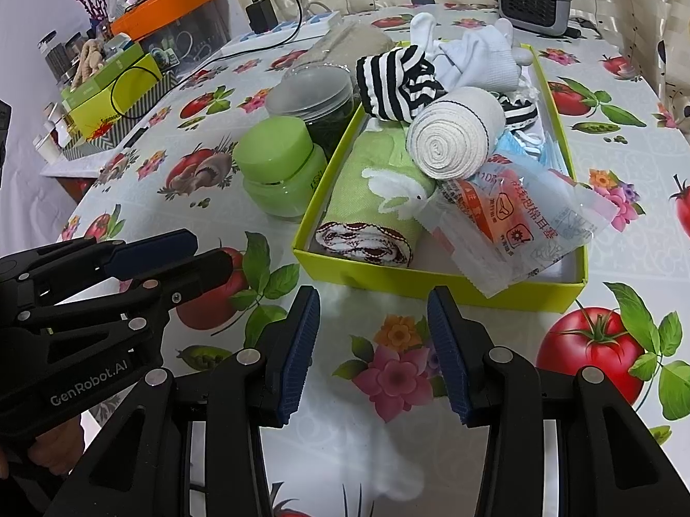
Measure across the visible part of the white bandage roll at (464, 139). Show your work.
True span ≈ 4.0 cm
Opposite edges: (428, 105), (486, 160)
Span in pixels = √((486 − 428)² + (160 − 105)²) = 80 px
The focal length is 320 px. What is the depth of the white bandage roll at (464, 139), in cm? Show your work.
Depth = focal length × true span / span in pixels = 320 × 4.0 / 80 = 16.0 cm
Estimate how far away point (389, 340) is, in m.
0.16
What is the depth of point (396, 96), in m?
0.18
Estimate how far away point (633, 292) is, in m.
0.14
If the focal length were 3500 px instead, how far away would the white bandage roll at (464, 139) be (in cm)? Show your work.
Depth = focal length × true span / span in pixels = 3500 × 4.0 / 80 = 175.0 cm
